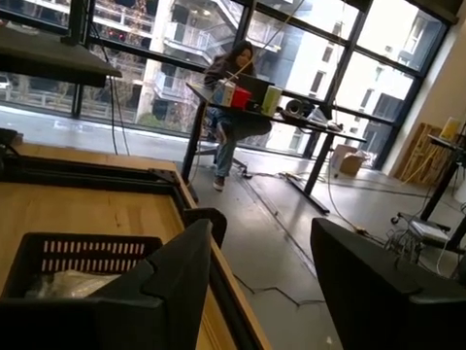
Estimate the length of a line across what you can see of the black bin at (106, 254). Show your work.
Actual span ≈ 14.6 cm
Opposite edges: (10, 268), (144, 236)
Apparent span = √((144 − 10)² + (268 − 236)²) = 138 px
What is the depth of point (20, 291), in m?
0.301
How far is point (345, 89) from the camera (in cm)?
438.4
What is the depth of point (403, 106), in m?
4.857
